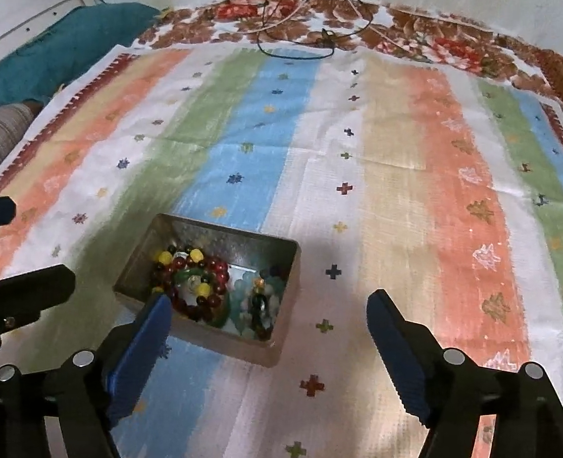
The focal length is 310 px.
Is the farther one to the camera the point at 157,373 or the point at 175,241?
the point at 175,241

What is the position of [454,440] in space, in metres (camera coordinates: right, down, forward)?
(0.039, 0.047, 0.048)

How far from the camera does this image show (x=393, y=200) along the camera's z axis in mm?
351

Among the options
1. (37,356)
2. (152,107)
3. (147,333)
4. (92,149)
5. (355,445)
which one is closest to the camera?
(147,333)

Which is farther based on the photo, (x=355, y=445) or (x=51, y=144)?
(x=51, y=144)

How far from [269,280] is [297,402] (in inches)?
4.67

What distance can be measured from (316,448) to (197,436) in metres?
0.095

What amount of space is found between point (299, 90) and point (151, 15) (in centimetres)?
74.2

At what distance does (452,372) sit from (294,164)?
0.351 metres

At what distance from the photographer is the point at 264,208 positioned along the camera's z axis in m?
0.354

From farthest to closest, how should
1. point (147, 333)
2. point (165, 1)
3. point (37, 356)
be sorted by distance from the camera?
point (165, 1), point (37, 356), point (147, 333)

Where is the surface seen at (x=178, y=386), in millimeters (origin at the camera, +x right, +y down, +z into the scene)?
(-89, 137, 229)

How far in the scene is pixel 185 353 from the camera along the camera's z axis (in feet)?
0.819

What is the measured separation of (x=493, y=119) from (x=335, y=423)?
1.960ft

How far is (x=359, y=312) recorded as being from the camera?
271 millimetres

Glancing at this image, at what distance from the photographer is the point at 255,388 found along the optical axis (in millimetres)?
230

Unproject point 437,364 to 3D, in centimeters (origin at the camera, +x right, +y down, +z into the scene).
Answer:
(4.5, 3.9, 7.3)

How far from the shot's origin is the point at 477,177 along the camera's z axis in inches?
14.81

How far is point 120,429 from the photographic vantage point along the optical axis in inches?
7.63

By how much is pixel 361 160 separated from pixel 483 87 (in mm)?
467

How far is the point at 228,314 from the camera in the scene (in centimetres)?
27.6

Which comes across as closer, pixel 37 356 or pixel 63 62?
pixel 37 356

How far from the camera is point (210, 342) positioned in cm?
22.9
